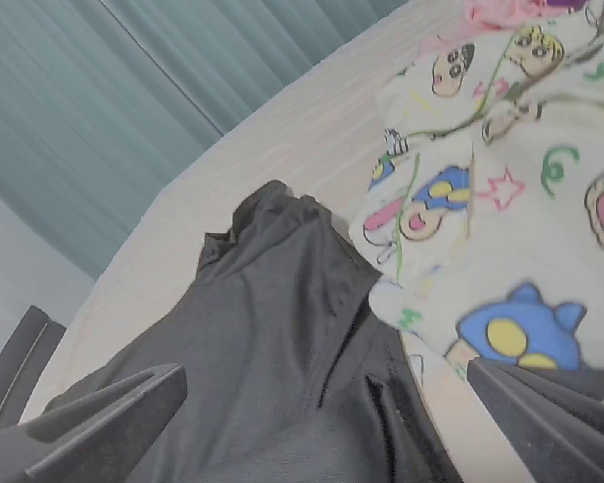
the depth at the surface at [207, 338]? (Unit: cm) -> 25.9 centimetres from the camera.
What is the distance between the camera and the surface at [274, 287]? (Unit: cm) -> It's about 24.2 centimetres away.
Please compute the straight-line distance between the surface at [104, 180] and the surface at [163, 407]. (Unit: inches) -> Straight line: 83.0 inches.
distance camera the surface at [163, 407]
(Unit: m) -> It's about 0.081 metres away.
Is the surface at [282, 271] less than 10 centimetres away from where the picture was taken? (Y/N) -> N.
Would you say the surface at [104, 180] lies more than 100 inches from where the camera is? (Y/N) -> N.
